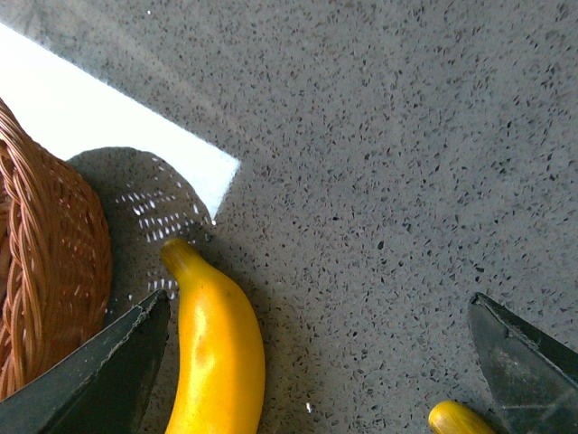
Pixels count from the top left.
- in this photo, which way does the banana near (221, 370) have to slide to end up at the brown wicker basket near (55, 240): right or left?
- Left
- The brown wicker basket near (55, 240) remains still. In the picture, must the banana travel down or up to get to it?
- Up
